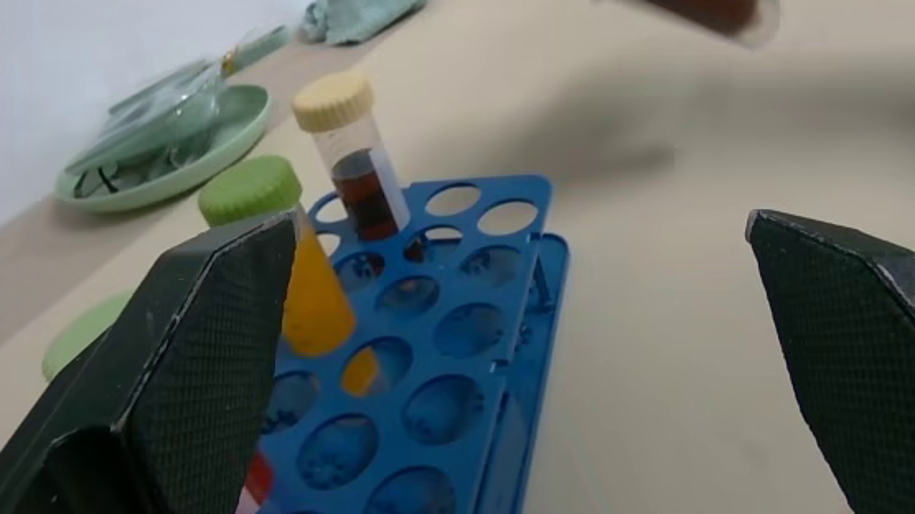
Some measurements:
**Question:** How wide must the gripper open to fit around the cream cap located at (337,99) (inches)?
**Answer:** 1.3 in.

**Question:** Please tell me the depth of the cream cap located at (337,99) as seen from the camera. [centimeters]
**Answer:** 26.4 cm.

